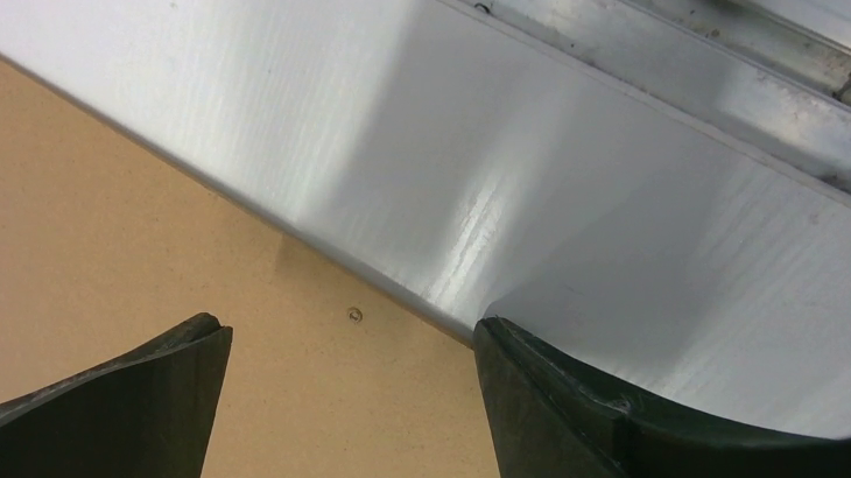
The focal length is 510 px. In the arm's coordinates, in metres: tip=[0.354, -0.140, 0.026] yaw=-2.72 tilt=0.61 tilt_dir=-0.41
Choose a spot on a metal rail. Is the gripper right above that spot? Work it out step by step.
Metal rail: at (686, 77)
Where the gripper would land: (373, 298)
Error right in the picture ≈ 0.073 m
Error up in the picture ≈ 0.070 m
Picture right, in the arm's axes = (cos(yaw), sin(yaw)) = (cos(-2.72), sin(-2.72)) = (-0.912, -0.409)
Picture up, in the arm's axes = (-sin(yaw), cos(yaw)) = (0.409, -0.912)
Move = error right × picture right + error up × picture up = 0.073 × (-0.912, -0.409) + 0.070 × (0.409, -0.912) = (-0.038, -0.094) m
Goal = tip + move = (0.354, -0.140) + (-0.038, -0.094) = (0.316, -0.234) m
Distance to move = √((-0.038)² + (-0.094)²) = 0.101 m
Lined up (within 0.02 m)? 0.101 ≥ 0.02, so no
